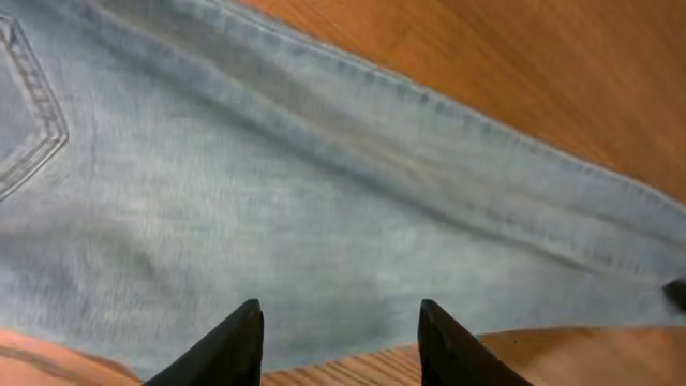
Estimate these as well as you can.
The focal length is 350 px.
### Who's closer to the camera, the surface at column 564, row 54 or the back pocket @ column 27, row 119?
the back pocket @ column 27, row 119

